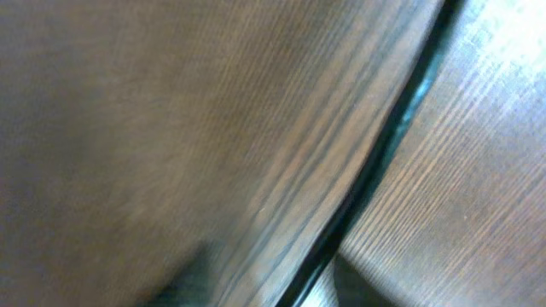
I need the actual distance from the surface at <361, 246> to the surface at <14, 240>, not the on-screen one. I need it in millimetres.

171 mm.

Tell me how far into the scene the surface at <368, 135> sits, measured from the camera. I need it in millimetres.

116 mm.

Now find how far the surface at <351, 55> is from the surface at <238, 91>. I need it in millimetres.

47 mm.

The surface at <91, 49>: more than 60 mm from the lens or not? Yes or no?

Yes.

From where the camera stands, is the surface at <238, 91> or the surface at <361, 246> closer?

The surface at <238, 91>.

